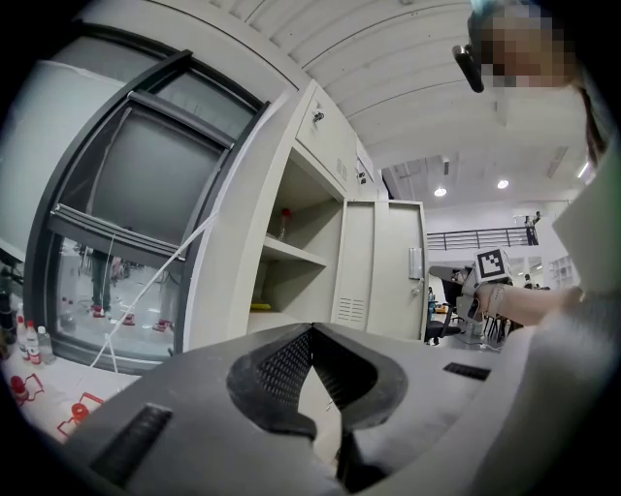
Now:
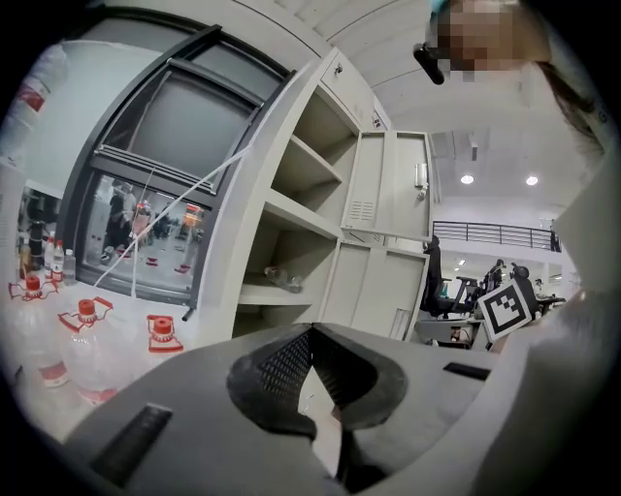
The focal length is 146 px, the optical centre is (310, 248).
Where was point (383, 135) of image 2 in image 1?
[373, 204]
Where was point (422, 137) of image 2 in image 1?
[417, 207]
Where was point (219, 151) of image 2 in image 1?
[187, 203]
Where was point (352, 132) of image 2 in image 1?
[335, 198]
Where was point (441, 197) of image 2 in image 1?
hidden
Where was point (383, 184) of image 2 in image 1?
[375, 278]
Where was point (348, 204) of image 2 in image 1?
[335, 303]
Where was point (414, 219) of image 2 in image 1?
[408, 319]
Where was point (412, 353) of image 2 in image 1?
on the gripper
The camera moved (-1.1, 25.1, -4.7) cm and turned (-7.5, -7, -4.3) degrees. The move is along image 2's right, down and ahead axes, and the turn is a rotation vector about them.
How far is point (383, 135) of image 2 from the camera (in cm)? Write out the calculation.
Same point in image 1: (373, 204)
Lens distortion: too large to triangulate
Estimated depth ~ 44.2 cm
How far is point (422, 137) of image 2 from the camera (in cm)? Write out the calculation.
Same point in image 1: (417, 207)
Lens distortion: too large to triangulate
Estimated depth ~ 37.7 cm
